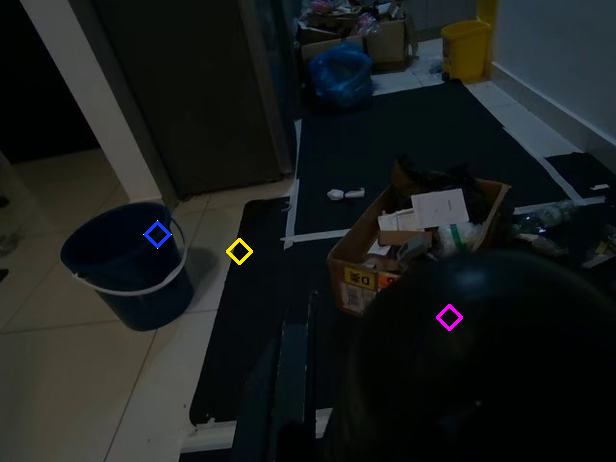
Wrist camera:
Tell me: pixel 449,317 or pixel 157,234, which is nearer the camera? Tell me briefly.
Pixel 449,317, I think.
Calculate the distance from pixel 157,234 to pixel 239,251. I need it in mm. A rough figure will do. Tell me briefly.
It's about 351 mm.
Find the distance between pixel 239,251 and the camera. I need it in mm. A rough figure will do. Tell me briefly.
Roughly 1325 mm.
